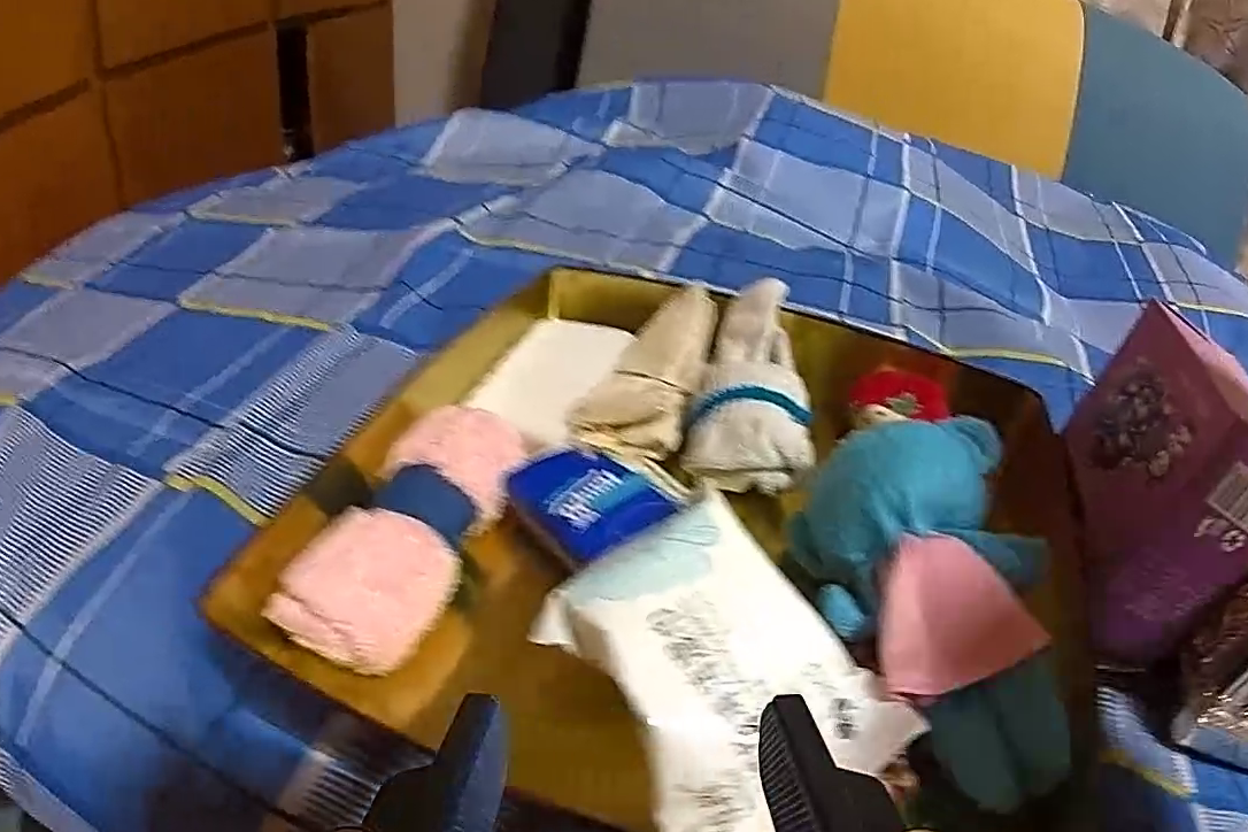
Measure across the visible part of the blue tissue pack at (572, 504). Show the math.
True size ~ 4.6 cm
Endpoints: (531, 528), (636, 468)
Size in the image = sqrt((636 - 531)**2 + (528 - 468)**2) = 121 px
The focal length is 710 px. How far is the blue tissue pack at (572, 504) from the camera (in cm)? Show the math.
Distance from the camera = focal length * true size / size in the image = 710 * 4.6 / 121 = 27.0 cm
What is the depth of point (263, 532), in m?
0.21
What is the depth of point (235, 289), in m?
0.45
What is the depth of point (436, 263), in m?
0.46
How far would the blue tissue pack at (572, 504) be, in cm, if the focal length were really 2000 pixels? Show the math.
Distance from the camera = focal length * true size / size in the image = 2000 * 4.6 / 121 = 76.0 cm
